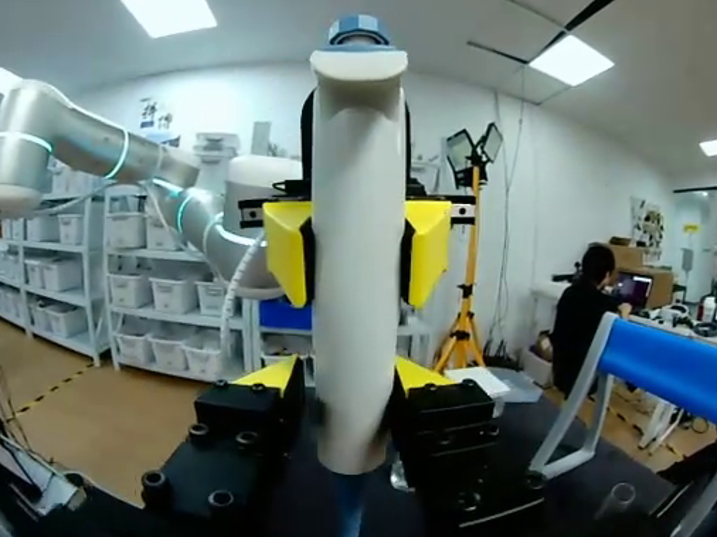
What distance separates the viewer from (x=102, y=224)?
1.766 m

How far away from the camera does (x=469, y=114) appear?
232.4cm

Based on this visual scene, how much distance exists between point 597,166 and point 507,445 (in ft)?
12.045

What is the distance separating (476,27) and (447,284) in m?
2.037

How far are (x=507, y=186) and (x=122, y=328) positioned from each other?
348.1 centimetres

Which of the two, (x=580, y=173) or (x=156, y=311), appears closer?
(x=156, y=311)

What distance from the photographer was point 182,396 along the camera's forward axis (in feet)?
5.304

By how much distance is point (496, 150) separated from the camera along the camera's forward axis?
1.694 metres

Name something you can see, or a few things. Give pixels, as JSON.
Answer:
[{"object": "pipette", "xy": [357, 275]}]

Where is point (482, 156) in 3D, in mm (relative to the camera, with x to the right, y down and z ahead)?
(766, -672, 1628)

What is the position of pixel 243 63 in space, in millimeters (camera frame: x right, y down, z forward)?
(-1001, -1790, 2025)

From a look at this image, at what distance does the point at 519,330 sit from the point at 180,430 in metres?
2.870

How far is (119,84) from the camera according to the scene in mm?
1855

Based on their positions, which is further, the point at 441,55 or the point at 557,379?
the point at 441,55

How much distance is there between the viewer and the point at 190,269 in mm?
2083

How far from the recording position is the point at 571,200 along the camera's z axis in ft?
8.352

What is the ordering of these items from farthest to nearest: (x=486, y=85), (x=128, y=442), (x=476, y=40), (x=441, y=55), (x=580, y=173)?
1. (x=580, y=173)
2. (x=486, y=85)
3. (x=441, y=55)
4. (x=476, y=40)
5. (x=128, y=442)

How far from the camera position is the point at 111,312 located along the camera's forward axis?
164.7cm
